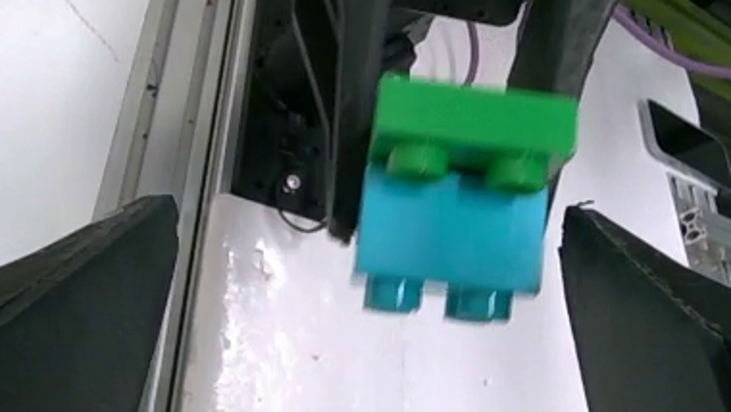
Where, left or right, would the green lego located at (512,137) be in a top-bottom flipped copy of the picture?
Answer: right
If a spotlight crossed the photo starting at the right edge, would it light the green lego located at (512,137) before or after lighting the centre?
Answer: before
